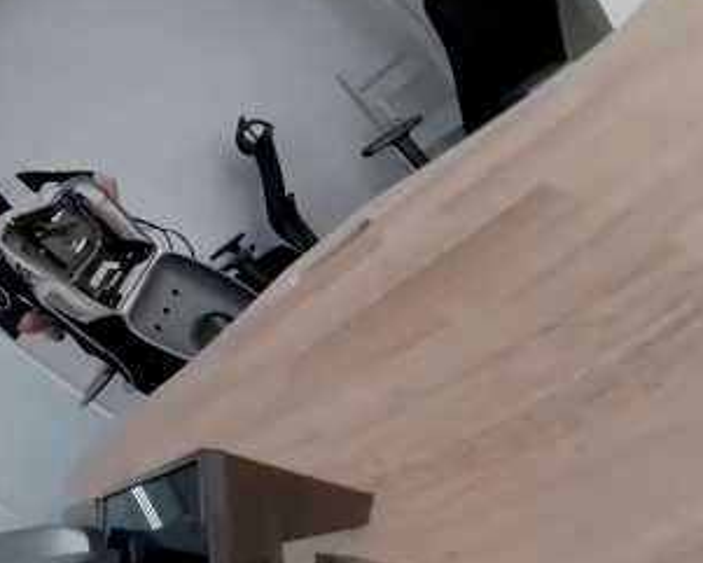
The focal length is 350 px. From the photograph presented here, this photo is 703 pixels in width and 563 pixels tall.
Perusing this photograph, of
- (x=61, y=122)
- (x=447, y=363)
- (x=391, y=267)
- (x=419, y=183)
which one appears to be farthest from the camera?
(x=61, y=122)

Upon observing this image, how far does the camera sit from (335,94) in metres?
1.869

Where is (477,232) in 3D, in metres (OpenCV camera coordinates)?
(0.094, -0.038, 0.287)

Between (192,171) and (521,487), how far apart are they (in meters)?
2.077

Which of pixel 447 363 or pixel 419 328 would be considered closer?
pixel 447 363

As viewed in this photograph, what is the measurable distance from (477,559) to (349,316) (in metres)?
0.218

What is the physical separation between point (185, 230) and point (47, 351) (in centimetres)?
143.3

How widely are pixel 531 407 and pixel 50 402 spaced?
2.707 m

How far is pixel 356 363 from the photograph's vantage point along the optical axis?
25.3 centimetres

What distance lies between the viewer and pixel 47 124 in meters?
1.560

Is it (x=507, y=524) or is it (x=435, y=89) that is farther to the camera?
(x=435, y=89)

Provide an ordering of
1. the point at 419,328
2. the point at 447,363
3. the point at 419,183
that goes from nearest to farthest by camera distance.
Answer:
1. the point at 447,363
2. the point at 419,328
3. the point at 419,183

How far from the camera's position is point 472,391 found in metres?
0.179

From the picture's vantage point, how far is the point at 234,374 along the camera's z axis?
1.196ft

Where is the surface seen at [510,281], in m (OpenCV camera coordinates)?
(0.095, -0.003, 0.225)

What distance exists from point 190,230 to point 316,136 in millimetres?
862

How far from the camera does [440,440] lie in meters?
0.167

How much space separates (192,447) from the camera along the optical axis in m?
0.295

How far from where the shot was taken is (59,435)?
5.344 ft

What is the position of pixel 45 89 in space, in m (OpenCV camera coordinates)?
(-1.550, -1.243, 1.498)

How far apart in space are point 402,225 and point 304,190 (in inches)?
67.97

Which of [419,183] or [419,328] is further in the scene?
[419,183]

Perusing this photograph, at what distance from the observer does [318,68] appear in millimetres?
1805
